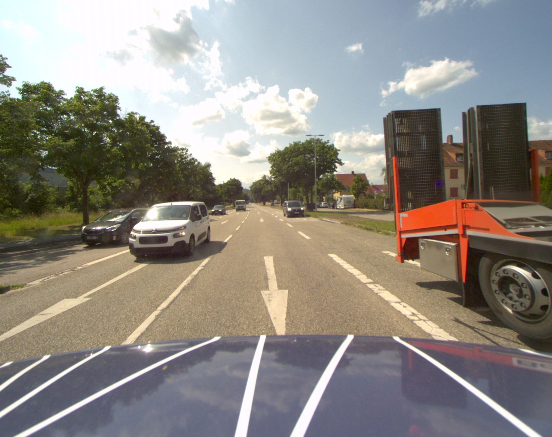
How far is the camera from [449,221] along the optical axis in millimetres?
3405

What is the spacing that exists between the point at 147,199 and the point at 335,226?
60.2 meters

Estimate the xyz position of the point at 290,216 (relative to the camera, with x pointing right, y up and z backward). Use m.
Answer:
(1.54, 0.27, -29.86)

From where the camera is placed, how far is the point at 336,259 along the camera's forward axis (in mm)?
7627

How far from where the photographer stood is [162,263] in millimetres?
7679

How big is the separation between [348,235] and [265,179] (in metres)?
62.0

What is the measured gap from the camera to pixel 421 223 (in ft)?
13.1

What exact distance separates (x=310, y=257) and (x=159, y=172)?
27.1m

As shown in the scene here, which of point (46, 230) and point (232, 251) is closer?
point (232, 251)

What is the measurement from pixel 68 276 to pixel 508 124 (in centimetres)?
1021

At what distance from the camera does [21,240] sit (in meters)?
13.2

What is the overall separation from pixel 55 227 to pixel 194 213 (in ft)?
57.9

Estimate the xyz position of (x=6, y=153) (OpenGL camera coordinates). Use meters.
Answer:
(-13.07, 3.16, -11.77)

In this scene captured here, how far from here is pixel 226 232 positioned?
52.2 ft

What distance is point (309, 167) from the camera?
3505cm

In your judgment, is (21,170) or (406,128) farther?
(21,170)

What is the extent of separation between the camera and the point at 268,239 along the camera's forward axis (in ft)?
39.7

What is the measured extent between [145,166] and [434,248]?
29939 mm

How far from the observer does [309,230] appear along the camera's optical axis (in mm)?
15282

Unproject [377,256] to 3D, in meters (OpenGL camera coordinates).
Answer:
(2.95, -1.10, -7.83)

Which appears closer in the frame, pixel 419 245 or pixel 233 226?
pixel 419 245

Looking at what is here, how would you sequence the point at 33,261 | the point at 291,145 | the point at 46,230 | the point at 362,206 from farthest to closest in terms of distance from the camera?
1. the point at 362,206
2. the point at 291,145
3. the point at 46,230
4. the point at 33,261

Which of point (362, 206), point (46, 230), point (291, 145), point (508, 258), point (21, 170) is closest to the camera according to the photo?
point (508, 258)
